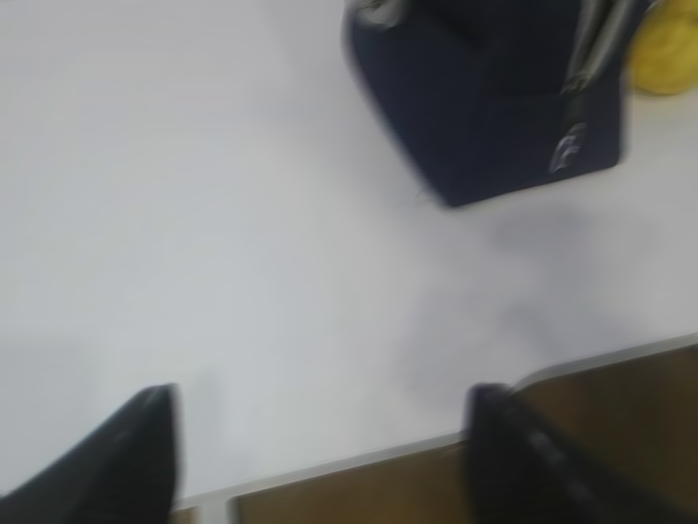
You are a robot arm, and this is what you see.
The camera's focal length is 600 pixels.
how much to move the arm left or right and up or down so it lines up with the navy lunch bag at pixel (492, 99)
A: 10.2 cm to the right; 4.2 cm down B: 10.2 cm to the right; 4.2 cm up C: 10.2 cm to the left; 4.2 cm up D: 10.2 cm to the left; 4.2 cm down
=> B
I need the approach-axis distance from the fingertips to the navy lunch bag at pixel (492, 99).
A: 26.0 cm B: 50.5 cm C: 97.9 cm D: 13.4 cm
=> A
